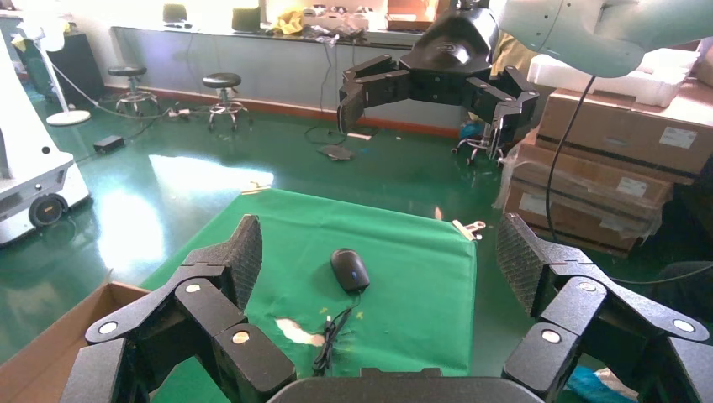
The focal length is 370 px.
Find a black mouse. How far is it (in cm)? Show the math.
Location: (350, 269)
Edges: (340, 249), (359, 292)
Span in the image = sqrt((359 - 340)^2 + (292 - 249)^2) = 47 px
True span ≈ 9.2 cm
Depth = focal length * true span / span in the image = 370 * 9.2 / 47 = 72.4 cm
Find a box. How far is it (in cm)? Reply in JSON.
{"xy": [46, 356], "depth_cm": 51.2}
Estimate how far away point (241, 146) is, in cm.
299.3
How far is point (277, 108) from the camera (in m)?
3.647
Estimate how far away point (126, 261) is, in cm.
182.3
